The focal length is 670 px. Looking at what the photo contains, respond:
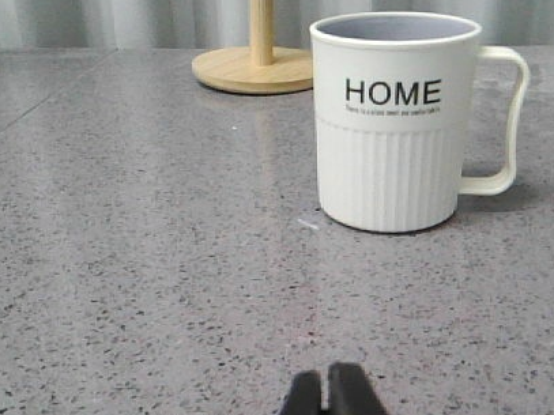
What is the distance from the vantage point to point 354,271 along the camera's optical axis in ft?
1.018

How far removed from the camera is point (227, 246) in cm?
33.6

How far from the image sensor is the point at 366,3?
76.9 cm

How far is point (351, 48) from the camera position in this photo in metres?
0.305

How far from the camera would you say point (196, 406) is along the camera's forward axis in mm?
231

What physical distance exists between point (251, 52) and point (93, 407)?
0.451 m

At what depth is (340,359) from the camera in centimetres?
25.1

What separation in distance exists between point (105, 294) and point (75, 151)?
0.632 ft

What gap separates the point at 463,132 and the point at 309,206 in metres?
0.094

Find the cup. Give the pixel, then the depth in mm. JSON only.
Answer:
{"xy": [399, 120], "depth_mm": 313}

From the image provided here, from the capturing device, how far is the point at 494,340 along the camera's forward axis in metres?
0.258

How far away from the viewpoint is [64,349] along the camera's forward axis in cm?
26.4

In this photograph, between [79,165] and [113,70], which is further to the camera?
[113,70]

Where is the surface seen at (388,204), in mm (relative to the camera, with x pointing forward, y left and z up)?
(334, -56, 1)

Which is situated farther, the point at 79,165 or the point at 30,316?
the point at 79,165

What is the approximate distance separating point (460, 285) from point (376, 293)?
3.9cm

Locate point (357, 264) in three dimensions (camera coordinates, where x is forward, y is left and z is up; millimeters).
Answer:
(316, -38, -27)

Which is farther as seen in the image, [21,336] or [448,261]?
[448,261]
